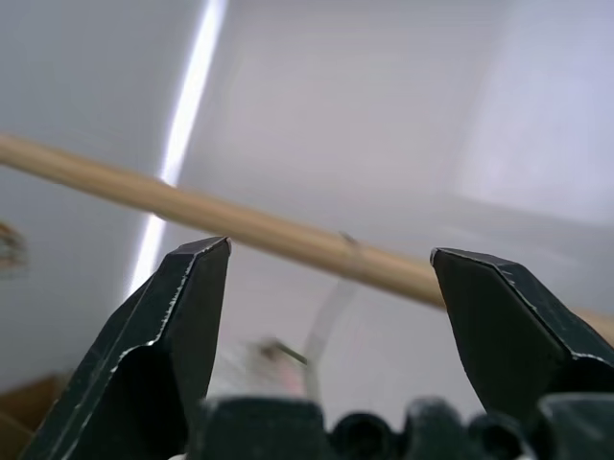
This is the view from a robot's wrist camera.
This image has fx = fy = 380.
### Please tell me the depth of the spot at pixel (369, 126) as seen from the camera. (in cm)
79.9 cm

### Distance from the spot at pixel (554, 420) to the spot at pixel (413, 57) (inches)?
33.5 in

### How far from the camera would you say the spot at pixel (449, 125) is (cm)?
77.3 cm

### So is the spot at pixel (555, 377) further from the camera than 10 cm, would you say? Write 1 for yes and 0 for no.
0

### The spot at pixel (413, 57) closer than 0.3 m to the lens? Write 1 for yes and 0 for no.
0

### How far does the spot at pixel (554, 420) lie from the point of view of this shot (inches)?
2.2 in

